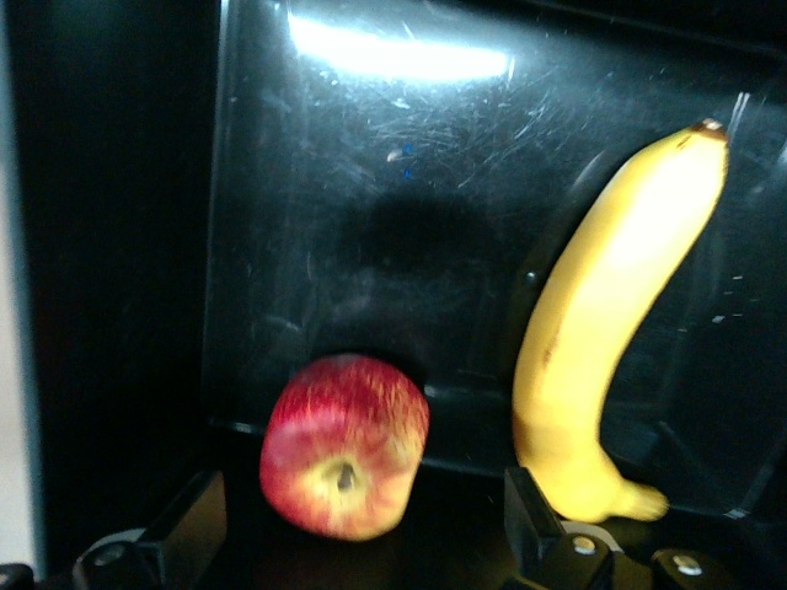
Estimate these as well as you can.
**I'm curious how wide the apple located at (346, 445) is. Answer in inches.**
2.4in.

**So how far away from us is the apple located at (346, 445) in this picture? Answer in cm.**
17.9cm.

